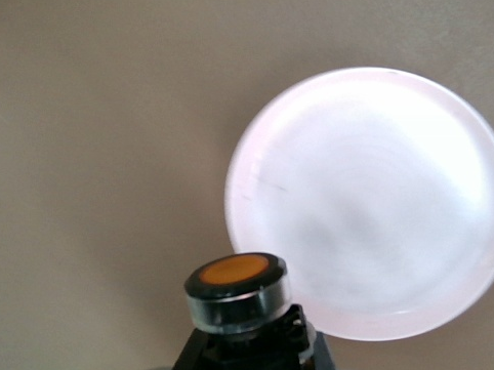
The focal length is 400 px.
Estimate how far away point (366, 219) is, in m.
0.27
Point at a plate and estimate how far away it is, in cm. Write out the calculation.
Location: (369, 176)
Opposite edges: (273, 100), (478, 298)
Apparent size = √((478 − 273)² + (298 − 100)²) = 285 px
Real size ≈ 18.2 cm
Depth = focal length × real size ÷ apparent size = 400 × 18.2 ÷ 285 = 25.5 cm
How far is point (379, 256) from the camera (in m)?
0.27
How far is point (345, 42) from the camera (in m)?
0.25
